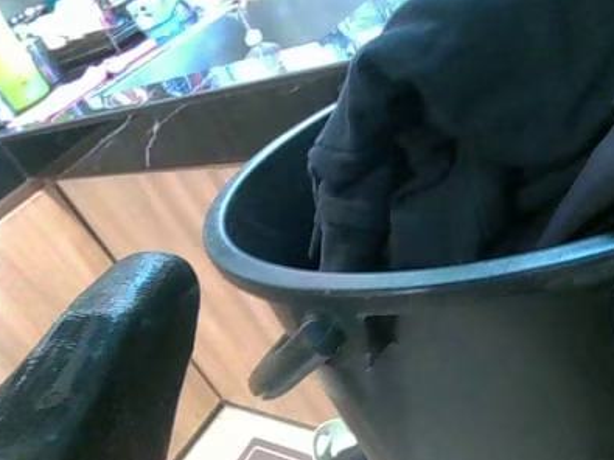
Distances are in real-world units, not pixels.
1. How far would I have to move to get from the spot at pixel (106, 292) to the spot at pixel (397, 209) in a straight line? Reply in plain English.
Close to 8.0 inches.
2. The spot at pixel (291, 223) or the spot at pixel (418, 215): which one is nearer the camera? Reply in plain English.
The spot at pixel (418, 215), I think.
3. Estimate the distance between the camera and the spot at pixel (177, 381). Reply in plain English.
Close to 3.6 inches.
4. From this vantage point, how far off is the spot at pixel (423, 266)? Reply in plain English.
The spot at pixel (423, 266) sits about 10.4 inches away.
